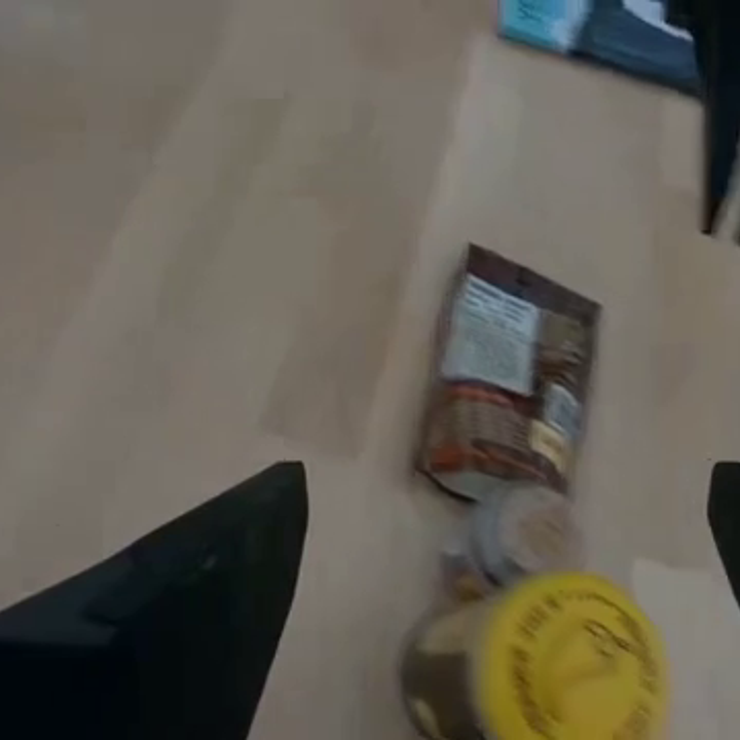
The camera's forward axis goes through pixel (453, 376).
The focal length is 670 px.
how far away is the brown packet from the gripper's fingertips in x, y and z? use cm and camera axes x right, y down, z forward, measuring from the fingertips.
(2.1, -4.3, 20.6)

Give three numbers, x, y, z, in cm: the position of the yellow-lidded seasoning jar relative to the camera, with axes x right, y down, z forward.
(2.0, 6.8, 15.8)

